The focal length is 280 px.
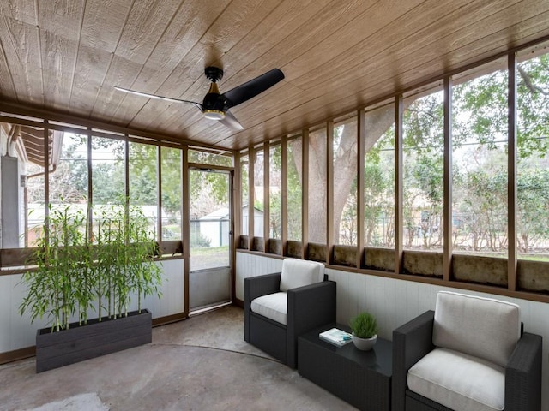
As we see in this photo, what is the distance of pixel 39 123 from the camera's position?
315 cm

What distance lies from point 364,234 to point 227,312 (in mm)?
2532

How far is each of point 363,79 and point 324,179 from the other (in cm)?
133

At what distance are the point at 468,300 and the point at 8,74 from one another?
4012mm

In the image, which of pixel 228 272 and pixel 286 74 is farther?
pixel 228 272

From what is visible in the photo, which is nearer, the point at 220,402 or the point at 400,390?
the point at 400,390

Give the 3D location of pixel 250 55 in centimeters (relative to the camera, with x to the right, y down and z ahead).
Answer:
(-17, -107, 199)

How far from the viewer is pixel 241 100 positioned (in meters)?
2.13

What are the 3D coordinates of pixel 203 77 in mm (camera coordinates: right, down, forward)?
(-583, -1057, 2301)

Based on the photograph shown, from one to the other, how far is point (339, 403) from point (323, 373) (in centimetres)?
23

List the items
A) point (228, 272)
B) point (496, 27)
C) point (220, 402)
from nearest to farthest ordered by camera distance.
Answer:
point (496, 27) → point (220, 402) → point (228, 272)

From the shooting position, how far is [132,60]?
2.05 m

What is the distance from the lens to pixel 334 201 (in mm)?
3369

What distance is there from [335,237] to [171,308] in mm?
2525

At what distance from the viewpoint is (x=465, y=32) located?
179cm

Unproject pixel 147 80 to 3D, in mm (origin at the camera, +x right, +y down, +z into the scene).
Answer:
(-1069, -1062, 2359)

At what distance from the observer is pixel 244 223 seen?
4723 millimetres

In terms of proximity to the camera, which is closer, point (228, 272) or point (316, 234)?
point (316, 234)

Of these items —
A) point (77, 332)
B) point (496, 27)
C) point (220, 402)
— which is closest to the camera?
point (496, 27)

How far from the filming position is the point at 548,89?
2.01 meters

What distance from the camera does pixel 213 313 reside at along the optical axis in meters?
4.30

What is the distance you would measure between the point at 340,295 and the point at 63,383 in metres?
2.76

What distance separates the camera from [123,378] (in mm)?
2572
